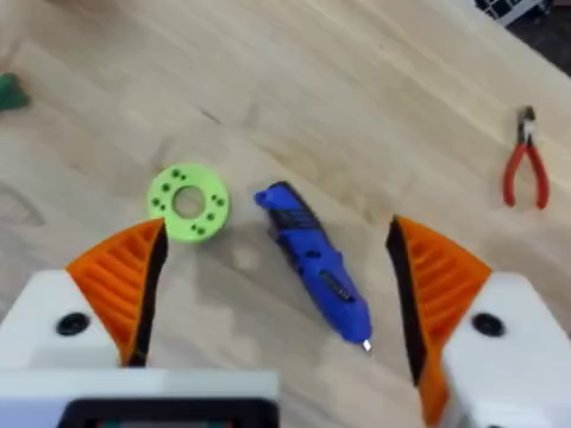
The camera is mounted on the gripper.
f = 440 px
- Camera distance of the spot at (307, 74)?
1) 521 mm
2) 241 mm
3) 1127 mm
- 1
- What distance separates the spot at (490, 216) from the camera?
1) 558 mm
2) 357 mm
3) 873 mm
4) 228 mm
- 1
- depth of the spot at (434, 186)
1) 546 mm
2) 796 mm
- 1
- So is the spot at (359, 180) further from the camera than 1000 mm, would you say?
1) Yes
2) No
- 2
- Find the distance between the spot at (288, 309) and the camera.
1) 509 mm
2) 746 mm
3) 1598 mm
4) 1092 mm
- 1
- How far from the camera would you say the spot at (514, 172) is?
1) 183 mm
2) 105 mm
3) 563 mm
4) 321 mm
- 3
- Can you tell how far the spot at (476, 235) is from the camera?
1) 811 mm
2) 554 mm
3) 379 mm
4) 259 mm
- 2
